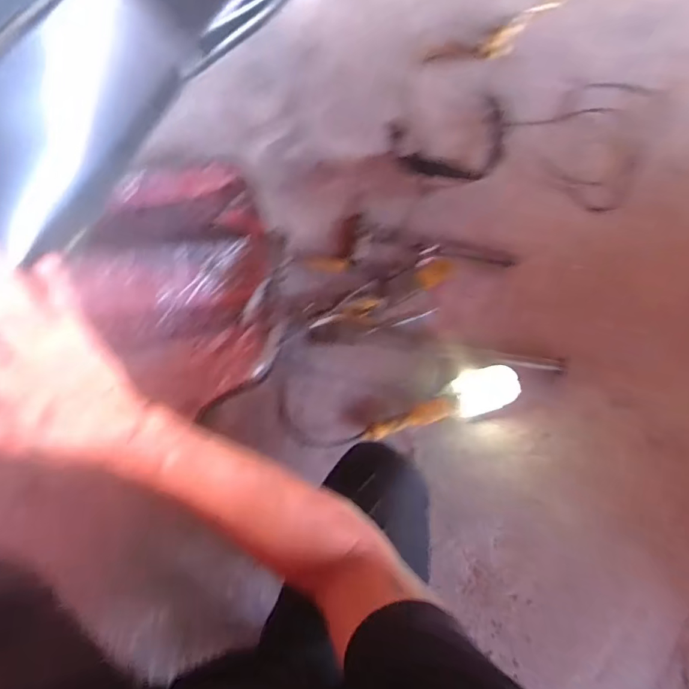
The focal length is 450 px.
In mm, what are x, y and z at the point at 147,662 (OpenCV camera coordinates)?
(-334, 540, 755)

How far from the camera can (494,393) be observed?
85.5 centimetres

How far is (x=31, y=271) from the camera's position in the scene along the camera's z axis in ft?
1.058

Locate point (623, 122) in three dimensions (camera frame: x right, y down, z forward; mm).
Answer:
(644, -513, 1052)

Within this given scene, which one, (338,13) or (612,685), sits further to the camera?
(338,13)

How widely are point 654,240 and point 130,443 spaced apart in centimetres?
101.1

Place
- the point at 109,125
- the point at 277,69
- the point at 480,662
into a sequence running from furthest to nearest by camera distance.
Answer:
the point at 277,69 → the point at 109,125 → the point at 480,662

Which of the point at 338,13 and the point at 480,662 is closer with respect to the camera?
the point at 480,662

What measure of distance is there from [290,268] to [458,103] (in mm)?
546

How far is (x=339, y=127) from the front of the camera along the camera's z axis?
1052mm

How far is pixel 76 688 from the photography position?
0.498 m

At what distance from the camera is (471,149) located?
3.332ft

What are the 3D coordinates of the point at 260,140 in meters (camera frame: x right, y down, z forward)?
(-0.189, -0.458, 1.034)

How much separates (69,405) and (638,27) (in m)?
1.357

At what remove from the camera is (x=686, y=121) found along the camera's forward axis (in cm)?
110.6

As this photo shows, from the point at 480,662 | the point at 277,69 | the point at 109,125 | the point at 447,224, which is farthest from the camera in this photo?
the point at 277,69

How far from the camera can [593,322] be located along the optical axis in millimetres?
1138

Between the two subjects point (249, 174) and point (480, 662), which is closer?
point (480, 662)

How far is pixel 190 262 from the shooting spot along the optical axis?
926 mm

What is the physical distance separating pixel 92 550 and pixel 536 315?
46.01 inches

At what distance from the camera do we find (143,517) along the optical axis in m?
0.817

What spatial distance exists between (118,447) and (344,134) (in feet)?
2.958

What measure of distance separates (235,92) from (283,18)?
24.6cm
